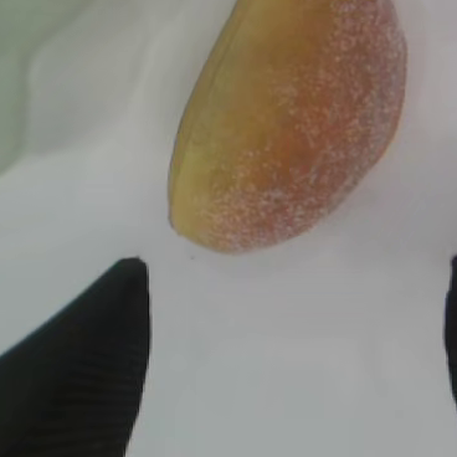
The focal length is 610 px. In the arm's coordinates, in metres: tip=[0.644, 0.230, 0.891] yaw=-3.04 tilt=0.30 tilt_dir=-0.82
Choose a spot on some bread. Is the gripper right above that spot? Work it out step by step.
Bread: at (297, 86)
Spot straight below the gripper: (335, 214)
Gap right in the picture ≈ -0.010 m
Gap up in the picture ≈ 0.040 m
Picture right, in the arm's axes = (cos(yaw), sin(yaw)) = (cos(-3.04), sin(-3.04)) = (-0.995, -0.101)
Picture up, in the arm's axes = (-sin(yaw), cos(yaw)) = (0.101, -0.995)
Move = gap right · picture right + gap up · picture up = -0.010 · (-0.995, -0.101) + 0.040 · (0.101, -0.995) = (0.014, -0.039) m
Target = tip + move = (0.644, 0.230) + (0.014, -0.039) = (0.658, 0.191) m
Length of the move = √(0.014² + (-0.039)²) = 0.041 m
Lined up (within 0.02 m)? 0.041 ≥ 0.02, so no
